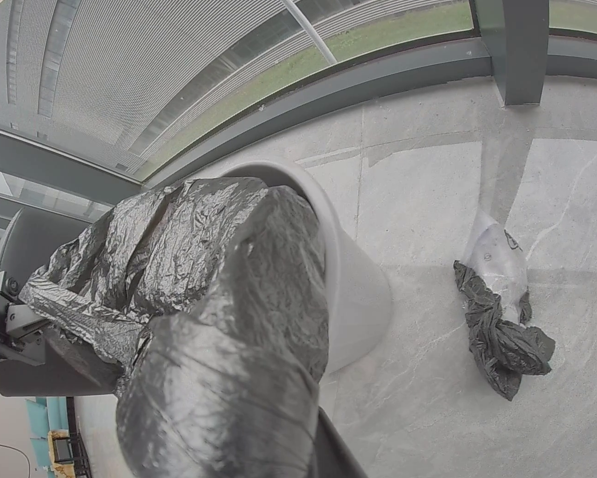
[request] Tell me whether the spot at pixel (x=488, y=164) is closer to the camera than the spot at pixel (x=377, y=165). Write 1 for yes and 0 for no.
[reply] 1
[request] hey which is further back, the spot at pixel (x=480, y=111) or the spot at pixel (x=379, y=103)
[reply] the spot at pixel (x=379, y=103)
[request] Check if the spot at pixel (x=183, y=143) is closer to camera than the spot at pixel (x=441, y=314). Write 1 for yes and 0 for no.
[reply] 0
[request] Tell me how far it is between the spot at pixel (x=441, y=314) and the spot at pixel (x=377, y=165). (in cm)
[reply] ~26.3 cm
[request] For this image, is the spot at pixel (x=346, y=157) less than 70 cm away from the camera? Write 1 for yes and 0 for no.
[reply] 1
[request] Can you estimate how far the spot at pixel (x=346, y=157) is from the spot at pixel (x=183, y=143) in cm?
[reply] ~64.6 cm
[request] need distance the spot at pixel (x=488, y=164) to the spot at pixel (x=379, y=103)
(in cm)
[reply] ~24.1 cm
